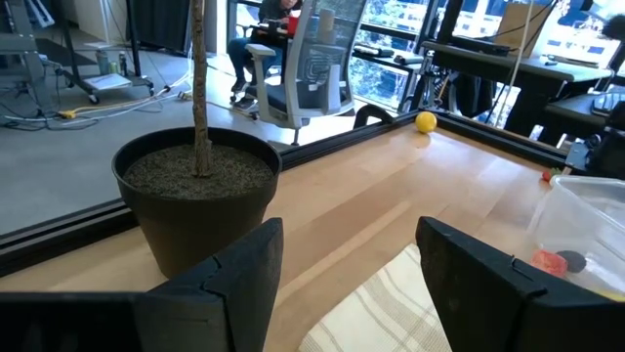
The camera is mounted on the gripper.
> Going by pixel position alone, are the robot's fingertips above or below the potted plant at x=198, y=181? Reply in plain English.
In the frame, the robot's fingertips are below the potted plant at x=198, y=181.
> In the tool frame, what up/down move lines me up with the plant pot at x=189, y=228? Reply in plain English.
The up/down move of the end effector in its own frame that lines it up with the plant pot at x=189, y=228 is 4 cm down.
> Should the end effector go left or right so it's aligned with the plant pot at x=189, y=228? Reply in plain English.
I'd say left.
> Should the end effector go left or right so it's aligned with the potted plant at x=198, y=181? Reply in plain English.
I'd say left.
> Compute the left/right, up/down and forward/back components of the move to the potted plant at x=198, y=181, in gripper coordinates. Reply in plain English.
You'd move 9 cm left, 2 cm down and 11 cm forward.
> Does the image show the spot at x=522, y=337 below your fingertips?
Yes.
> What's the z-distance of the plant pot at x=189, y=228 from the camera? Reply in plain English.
I'd say 20 cm.
